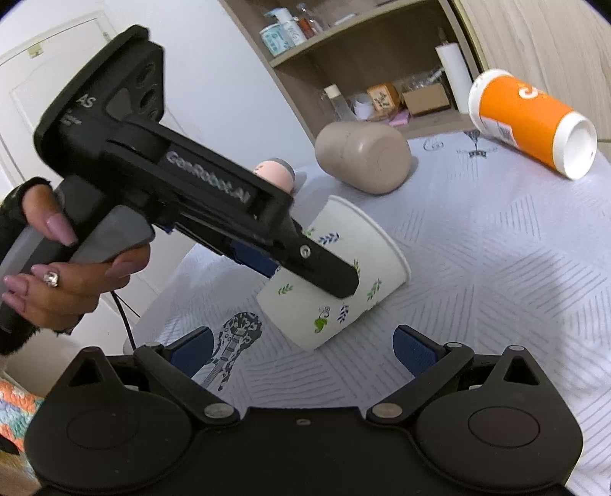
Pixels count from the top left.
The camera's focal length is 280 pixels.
(1) If you measured straight from point <330, 243> to the cup located at <361, 244> with a ruler, what would you get?
Solution: 1.8cm.
(2) Is the cup located at <361, 244> nearer to the point the photo was taken from than point <104, 149>? Yes or no?
Solution: No.
(3) Compute the depth of point <208, 103> in camera coordinates.
Solution: 117.9cm.
(4) Measure the straight-line distance from point <509, 98> to point <348, 214>.
Solution: 21.7cm.
(5) Is point <168, 261> set back farther from the camera than point <509, 98>? Yes or no?
Solution: Yes.
